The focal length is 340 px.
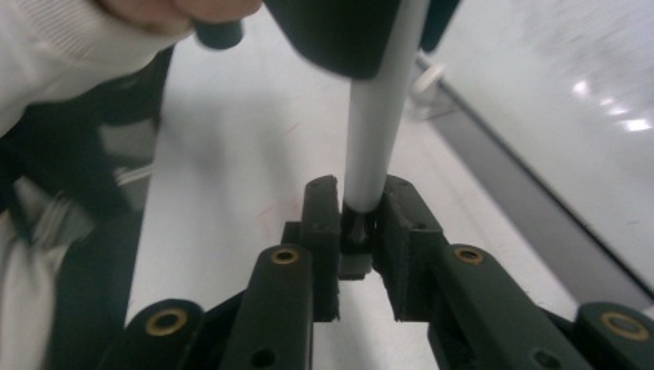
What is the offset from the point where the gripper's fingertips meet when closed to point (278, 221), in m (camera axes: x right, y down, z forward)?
(-0.039, 0.017, 0.101)

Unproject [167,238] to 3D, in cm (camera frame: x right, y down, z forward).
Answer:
(-10.6, 3.6, 22.3)

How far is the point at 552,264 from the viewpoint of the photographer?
163 mm

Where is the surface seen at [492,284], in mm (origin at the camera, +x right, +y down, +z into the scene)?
(31, 18, 61)

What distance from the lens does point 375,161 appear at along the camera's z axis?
0.080m

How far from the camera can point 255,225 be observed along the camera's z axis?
215mm

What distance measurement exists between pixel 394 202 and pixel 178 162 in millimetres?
231

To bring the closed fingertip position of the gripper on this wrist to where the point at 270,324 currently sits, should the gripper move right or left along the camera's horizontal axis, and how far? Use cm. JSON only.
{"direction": "left", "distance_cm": 1.8}

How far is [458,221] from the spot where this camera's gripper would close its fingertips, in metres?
0.101

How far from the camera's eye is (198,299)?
0.190 metres

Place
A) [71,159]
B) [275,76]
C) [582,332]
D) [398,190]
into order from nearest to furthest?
[582,332]
[398,190]
[275,76]
[71,159]

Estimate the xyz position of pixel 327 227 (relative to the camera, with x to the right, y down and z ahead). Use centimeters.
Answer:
(0.0, 1.0, 7.8)

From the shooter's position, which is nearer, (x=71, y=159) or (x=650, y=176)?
(x=650, y=176)

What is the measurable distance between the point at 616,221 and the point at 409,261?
0.112m

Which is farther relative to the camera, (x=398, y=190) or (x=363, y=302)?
(x=363, y=302)

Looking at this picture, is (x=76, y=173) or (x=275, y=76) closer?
(x=275, y=76)

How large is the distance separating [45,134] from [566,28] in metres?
0.438

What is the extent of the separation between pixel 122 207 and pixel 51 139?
11.1 cm

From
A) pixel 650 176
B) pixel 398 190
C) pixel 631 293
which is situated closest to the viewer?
pixel 398 190

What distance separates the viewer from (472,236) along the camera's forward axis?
18.0cm

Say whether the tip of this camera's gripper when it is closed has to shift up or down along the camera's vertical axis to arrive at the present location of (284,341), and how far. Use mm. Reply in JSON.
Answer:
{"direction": "down", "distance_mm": 17}

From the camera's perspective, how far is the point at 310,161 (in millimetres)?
242

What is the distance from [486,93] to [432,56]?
0.058 m

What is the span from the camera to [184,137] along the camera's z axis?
29.0 centimetres

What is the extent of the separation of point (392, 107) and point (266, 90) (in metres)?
0.265

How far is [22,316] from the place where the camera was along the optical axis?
0.888 ft

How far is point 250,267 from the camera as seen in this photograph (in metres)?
0.197
